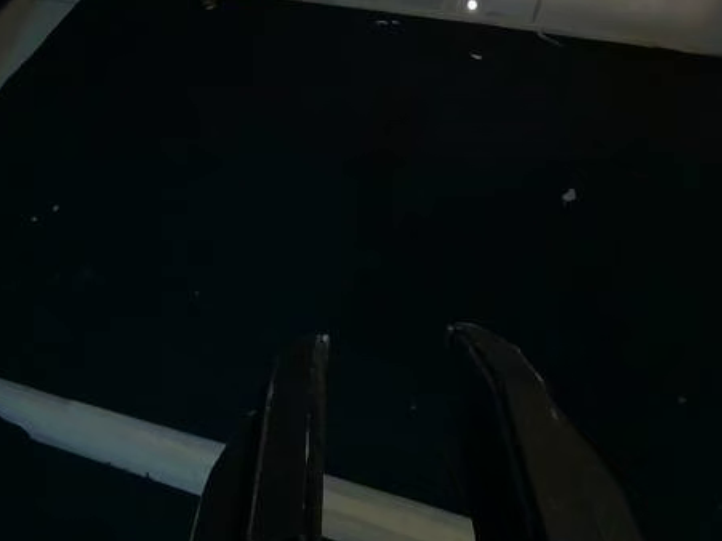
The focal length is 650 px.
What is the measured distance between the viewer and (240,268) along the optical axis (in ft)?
3.155

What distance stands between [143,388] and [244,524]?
0.865 metres

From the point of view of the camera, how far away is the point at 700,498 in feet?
2.508

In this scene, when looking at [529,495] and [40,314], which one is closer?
[529,495]

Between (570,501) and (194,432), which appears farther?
(194,432)

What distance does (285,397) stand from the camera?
0.086 meters

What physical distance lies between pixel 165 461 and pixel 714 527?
65.2 centimetres

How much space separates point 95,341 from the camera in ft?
3.006

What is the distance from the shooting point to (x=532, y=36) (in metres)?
1.211

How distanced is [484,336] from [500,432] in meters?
0.021

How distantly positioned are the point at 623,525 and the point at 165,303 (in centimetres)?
92.5

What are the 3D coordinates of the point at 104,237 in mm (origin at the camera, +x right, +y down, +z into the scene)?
(-400, -51, 1008)

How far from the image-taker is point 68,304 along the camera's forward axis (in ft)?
3.115

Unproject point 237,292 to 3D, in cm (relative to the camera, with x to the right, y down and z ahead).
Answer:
(-17.8, 3.1, 94.1)

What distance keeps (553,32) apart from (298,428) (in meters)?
1.273

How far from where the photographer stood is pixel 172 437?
841mm

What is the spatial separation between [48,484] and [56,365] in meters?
0.165

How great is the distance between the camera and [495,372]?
8.9 centimetres

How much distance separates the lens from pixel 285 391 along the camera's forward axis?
3.44 inches

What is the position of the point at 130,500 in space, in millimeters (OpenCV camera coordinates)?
(-285, 284, 803)
